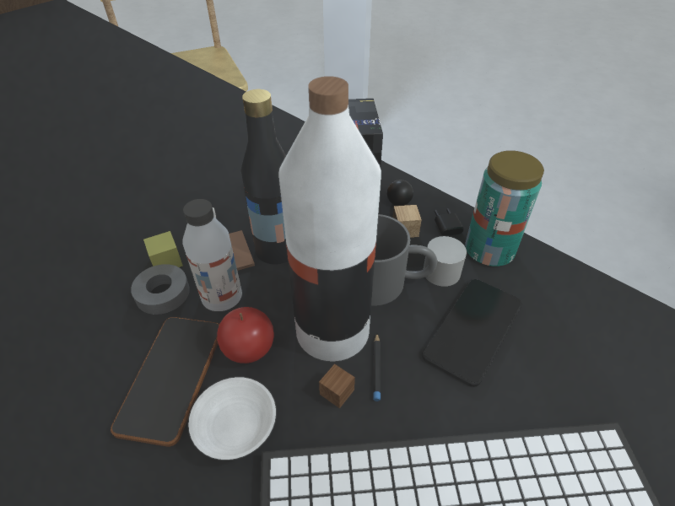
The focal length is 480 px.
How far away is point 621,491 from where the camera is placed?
17.25 inches

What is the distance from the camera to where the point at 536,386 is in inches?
20.74

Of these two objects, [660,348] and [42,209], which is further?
[42,209]

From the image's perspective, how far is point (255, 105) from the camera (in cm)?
50.3

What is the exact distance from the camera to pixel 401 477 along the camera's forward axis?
1.457 feet

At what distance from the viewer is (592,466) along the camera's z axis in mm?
451

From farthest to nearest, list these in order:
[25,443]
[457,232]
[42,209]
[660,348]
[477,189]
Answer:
[477,189], [42,209], [457,232], [660,348], [25,443]

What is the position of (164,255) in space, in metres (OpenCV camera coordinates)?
(-0.225, 0.003, 0.628)

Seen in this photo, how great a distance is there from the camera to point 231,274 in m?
0.572

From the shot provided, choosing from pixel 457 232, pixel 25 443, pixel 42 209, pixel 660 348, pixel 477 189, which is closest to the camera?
pixel 25 443

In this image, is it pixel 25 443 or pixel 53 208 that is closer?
pixel 25 443

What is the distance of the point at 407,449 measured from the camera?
0.465 meters

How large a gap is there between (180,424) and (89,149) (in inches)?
22.81

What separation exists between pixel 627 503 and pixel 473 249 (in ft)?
1.063

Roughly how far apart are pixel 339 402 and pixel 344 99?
30.6 cm

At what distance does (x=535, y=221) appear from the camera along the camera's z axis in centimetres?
196.8

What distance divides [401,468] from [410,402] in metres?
0.079

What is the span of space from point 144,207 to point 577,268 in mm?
633

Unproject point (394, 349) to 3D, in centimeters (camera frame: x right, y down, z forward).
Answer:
(6.6, 11.3, 56.1)

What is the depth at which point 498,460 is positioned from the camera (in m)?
0.455

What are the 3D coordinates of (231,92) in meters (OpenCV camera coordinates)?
(-0.219, -0.333, 0.996)

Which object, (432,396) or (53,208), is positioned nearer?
(432,396)

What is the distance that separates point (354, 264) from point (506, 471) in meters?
0.239
